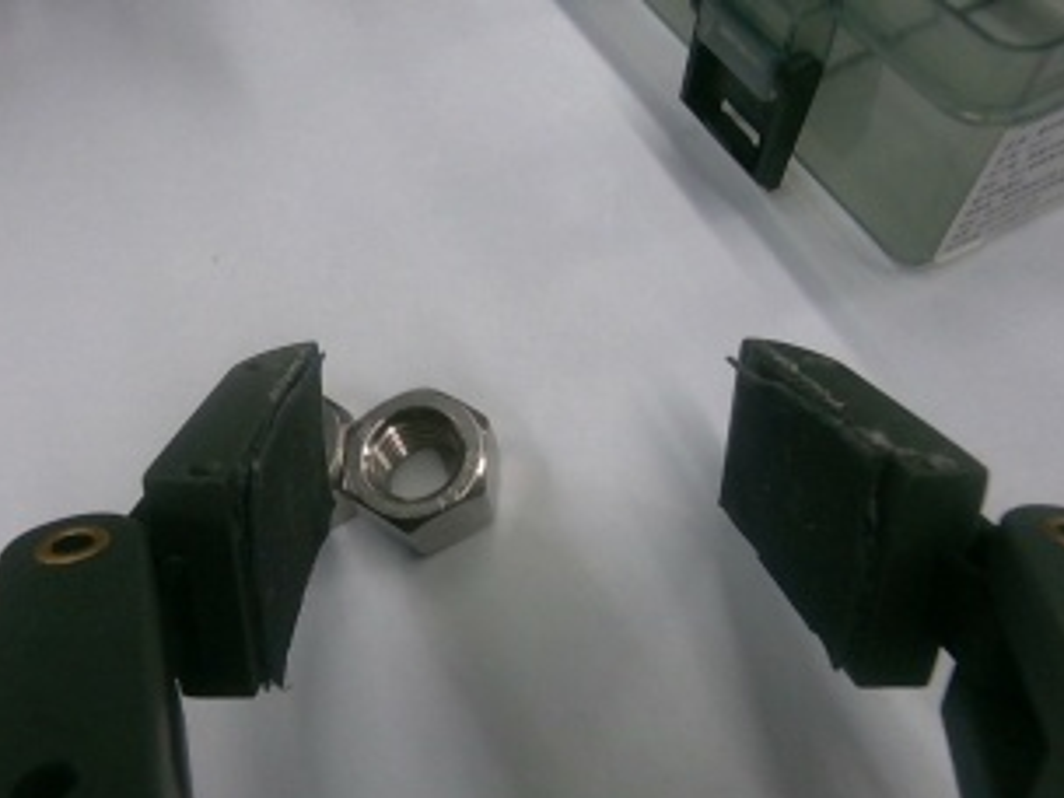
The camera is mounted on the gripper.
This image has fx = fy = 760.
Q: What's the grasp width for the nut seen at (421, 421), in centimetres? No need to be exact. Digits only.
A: 2
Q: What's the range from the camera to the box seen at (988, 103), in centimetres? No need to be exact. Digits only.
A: 9
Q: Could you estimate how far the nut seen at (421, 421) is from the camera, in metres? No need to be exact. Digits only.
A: 0.11
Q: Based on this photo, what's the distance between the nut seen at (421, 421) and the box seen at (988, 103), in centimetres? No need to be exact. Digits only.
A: 8
